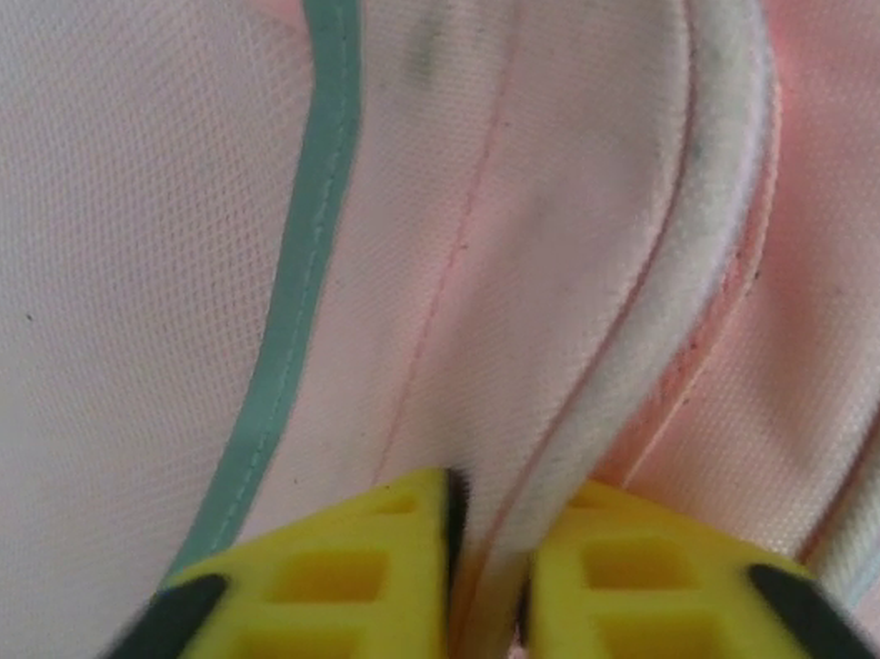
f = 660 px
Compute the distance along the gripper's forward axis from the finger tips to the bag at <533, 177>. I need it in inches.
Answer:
0.3in.
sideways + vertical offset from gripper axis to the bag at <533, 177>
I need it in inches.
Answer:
Right 0.2in / up 1.8in.
